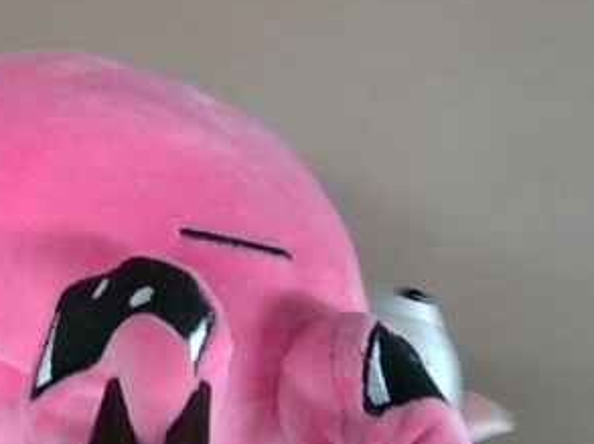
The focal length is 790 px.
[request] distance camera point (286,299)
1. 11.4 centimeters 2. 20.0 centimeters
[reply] 2.
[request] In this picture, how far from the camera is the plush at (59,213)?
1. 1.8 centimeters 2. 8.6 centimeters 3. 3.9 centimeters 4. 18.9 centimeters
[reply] 4.
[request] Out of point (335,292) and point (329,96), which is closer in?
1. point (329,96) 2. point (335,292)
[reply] 2.
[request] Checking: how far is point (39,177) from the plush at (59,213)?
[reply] 1.1 centimeters
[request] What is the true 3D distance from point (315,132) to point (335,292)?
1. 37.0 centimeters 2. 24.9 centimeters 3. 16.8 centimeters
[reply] 1.
